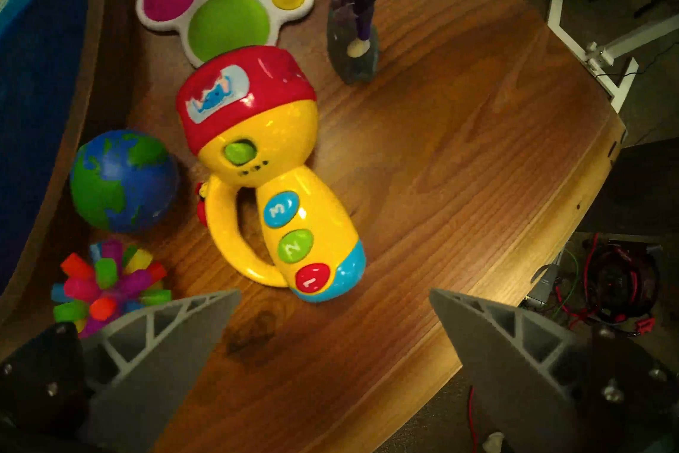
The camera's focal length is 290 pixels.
Estimate the distance between the camera and the globe at (125,174). [meters] A rough figure will do.
=> 0.14 metres
Is the globe at (125,174) more than 0.1 metres wide, edge to edge?
=> no
